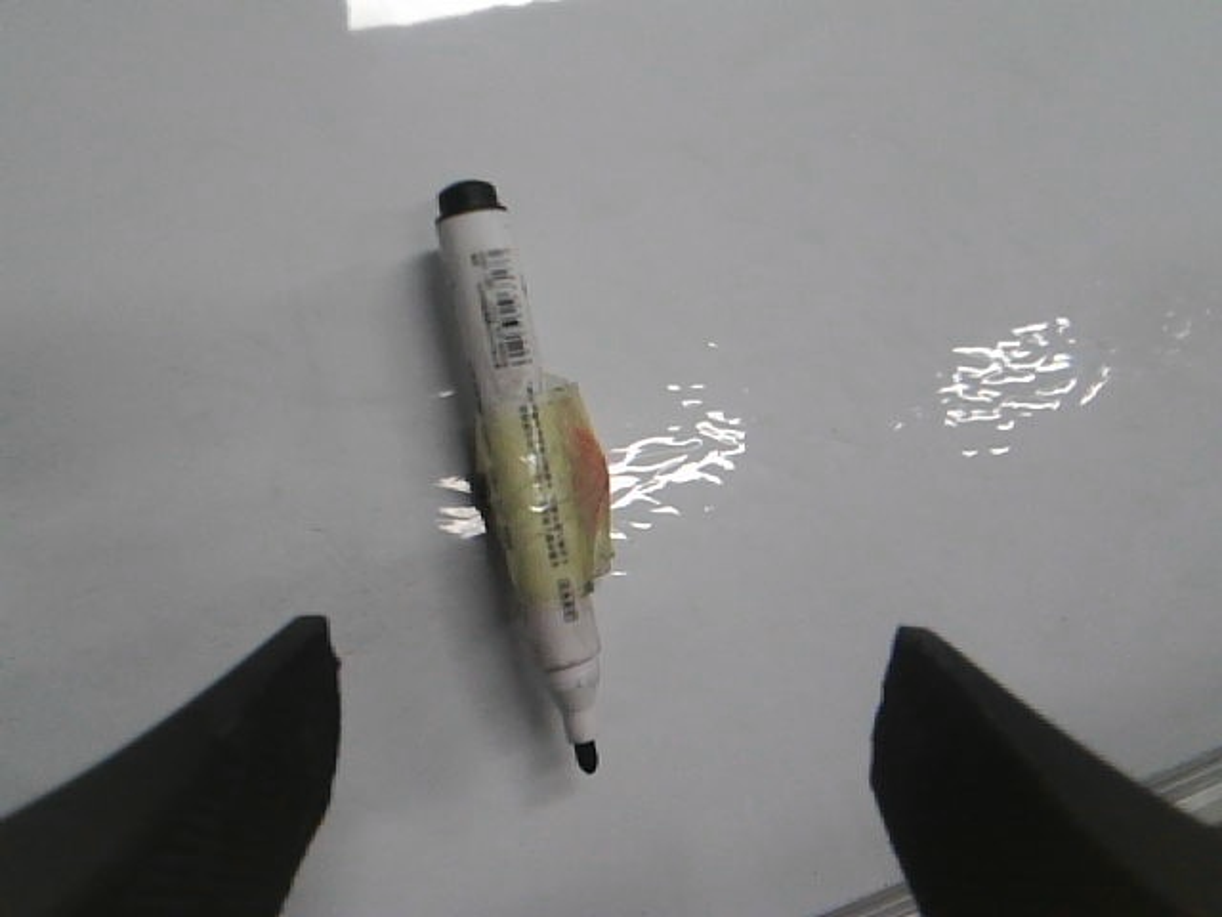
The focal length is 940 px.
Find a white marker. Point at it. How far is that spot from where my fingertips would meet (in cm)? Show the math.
Where the fingertips would meet: pixel (609, 688), depth ≈ 11.6 cm
White marker: pixel (541, 457), depth ≈ 19.7 cm
Ahead = object depth - fingertip depth = 19.7 - 11.6 = 8.1 cm
Right of the fingertips ≈ -1.5 cm
Down from the fingertips ≈ -2.5 cm
Total distance = sqrt(ahead^2 + right^2 + down^2) = sqrt(8.1^2 + (-1.5)^2 + (-2.5)^2) = 8.6 cm
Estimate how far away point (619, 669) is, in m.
0.228
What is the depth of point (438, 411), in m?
0.218
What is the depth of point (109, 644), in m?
0.201
